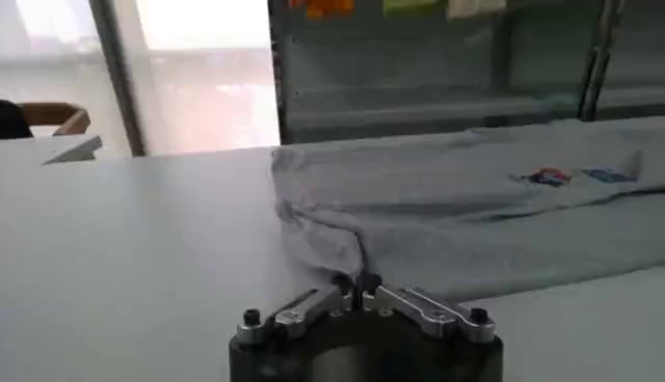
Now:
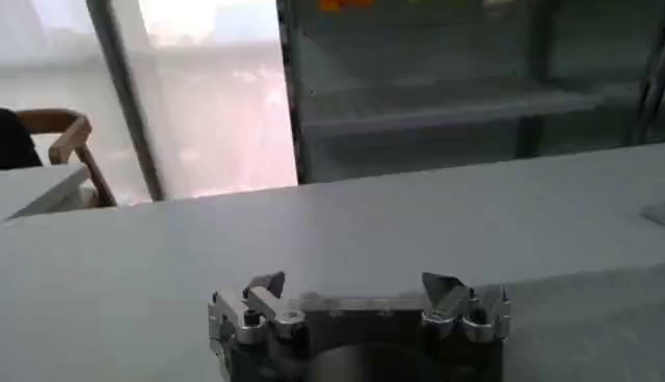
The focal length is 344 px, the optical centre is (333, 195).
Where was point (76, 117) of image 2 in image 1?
[75, 111]
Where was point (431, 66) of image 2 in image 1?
[407, 73]
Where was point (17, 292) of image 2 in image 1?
[64, 200]
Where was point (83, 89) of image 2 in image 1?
[81, 85]
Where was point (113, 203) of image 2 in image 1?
hidden
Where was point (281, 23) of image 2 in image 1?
[271, 29]
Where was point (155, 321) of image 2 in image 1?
[174, 211]
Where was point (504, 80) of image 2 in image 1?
[471, 87]
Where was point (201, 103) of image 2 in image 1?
[193, 101]
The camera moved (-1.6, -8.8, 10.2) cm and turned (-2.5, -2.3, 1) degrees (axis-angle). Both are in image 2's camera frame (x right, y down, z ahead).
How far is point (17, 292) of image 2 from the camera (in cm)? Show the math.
Match in image 1: (64, 200)
Lens distortion: small
Without the rotation = (64, 200) rotated by (2.5, 2.3, -1) degrees = (86, 189)
Parallax in y = 189 − 292 = -103 px
Pixels from centre = 189 − 195 = -6 px
Depth = (focal length × move down − pixels from centre × move ahead) / parallax = (344 × (-8.8) − (-6) × 10.2) / (-103) = (-3027.2 − (-61.2)) / (-103) = -2966 / (-103) = 28.8 cm
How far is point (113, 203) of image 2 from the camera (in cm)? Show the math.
Match in image 1: hidden, so can't triangulate
Depth by eye ≈ 128.8 cm
